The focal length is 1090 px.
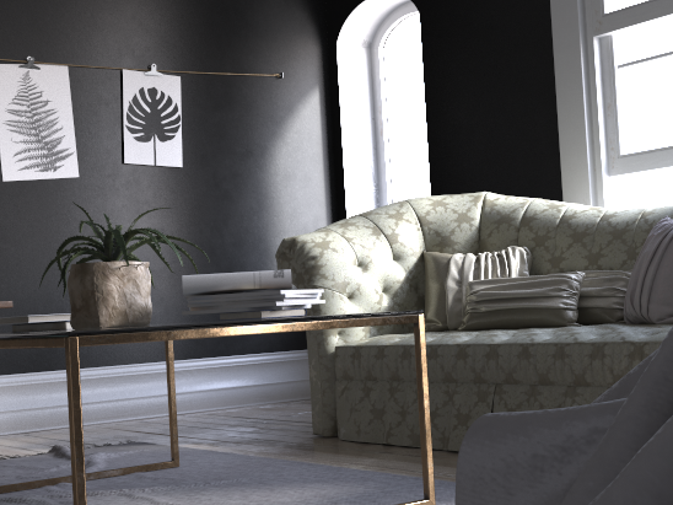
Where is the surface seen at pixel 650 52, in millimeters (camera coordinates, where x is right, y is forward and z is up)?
(1554, 5512, 992)

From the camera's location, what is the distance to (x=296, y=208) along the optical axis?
7.28 metres

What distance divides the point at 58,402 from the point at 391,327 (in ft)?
6.91

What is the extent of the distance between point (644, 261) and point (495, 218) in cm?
112

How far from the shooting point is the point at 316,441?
190 inches

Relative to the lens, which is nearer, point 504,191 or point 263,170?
point 504,191

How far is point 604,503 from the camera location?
50 cm

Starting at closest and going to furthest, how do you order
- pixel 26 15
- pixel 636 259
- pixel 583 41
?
pixel 636 259
pixel 583 41
pixel 26 15

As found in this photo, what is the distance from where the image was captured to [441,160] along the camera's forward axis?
264 inches

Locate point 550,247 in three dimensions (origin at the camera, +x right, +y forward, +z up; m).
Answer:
(1.00, 5.15, 0.02)

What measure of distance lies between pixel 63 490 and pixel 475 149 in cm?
359

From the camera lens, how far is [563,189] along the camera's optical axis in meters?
5.80

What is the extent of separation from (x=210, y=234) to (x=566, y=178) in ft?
7.46

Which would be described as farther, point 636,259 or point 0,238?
point 0,238

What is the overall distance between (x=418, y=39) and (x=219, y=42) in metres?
1.35

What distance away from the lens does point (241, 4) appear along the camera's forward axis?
7.12 metres

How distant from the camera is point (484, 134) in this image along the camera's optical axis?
6.43 m

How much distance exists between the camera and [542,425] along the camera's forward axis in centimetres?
68

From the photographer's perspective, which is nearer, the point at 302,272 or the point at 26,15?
the point at 302,272

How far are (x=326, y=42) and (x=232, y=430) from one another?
3.16 m

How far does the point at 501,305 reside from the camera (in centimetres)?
469

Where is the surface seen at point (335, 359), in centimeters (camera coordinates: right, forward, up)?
(0, 490, -48)

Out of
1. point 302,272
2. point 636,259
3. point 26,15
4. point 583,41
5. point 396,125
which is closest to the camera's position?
point 636,259
